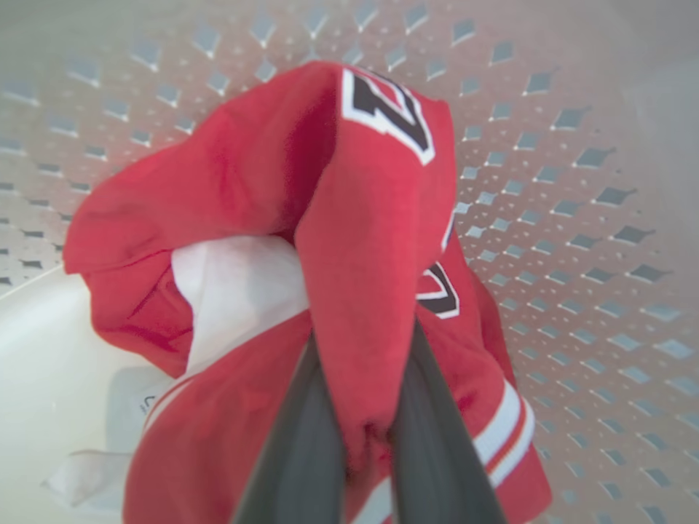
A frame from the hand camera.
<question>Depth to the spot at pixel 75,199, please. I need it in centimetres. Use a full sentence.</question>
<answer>The camera sees the spot at pixel 75,199 at a depth of 12.3 centimetres.</answer>
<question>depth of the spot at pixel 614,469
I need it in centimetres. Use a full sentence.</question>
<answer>In camera coordinates, the spot at pixel 614,469 has a depth of 12.2 centimetres.</answer>
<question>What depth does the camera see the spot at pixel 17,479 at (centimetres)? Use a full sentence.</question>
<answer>The spot at pixel 17,479 lies at roughly 15.7 centimetres from the camera.</answer>
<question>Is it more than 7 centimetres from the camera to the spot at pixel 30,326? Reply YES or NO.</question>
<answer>YES</answer>
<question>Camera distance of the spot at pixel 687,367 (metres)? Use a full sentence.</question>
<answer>The distance from the camera to the spot at pixel 687,367 is 0.092 metres.</answer>
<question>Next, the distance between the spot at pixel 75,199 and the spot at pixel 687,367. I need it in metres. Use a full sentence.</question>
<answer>The real-world distance between the spot at pixel 75,199 and the spot at pixel 687,367 is approximately 0.198 metres.</answer>
